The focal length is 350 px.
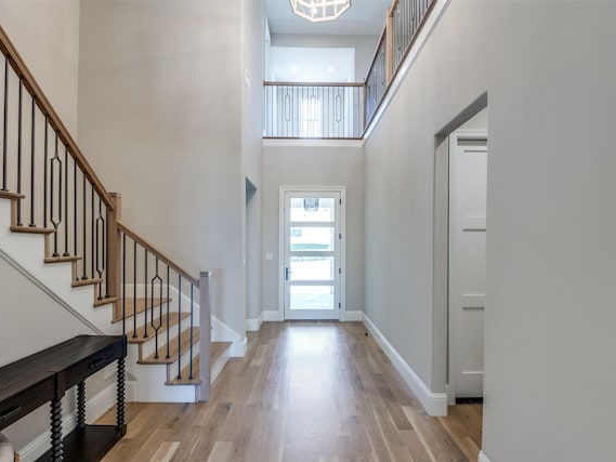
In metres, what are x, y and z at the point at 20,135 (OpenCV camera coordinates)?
(-1.75, -0.58, 2.17)

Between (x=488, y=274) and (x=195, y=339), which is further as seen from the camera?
(x=195, y=339)

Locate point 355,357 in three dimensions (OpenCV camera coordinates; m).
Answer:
(0.58, 1.54, 4.29)

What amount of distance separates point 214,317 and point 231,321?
7.8 inches

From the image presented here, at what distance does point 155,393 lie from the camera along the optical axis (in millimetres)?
3139

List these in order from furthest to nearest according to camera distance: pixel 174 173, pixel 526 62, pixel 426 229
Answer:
pixel 174 173, pixel 426 229, pixel 526 62

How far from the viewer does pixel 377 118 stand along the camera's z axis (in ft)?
16.3

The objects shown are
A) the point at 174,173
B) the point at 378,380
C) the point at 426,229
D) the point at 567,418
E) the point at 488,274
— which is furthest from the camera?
the point at 174,173

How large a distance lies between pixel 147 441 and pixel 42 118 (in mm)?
3173

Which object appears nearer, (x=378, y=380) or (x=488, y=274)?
(x=488, y=274)

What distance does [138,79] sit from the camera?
4.28 meters

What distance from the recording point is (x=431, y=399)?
2853 millimetres

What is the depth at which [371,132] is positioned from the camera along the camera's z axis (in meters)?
5.42

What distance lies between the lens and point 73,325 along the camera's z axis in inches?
102

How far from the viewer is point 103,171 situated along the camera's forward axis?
4.26m

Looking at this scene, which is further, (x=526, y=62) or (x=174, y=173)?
(x=174, y=173)

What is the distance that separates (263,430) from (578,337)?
2199 millimetres

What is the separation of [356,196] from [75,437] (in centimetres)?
493

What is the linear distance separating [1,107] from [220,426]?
10.8 ft

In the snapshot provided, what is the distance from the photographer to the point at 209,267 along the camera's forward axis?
4.25 meters

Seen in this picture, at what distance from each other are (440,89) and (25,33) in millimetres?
3836

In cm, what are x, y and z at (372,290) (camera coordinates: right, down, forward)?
(98, 89, 530)

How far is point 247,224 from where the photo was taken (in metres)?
5.57
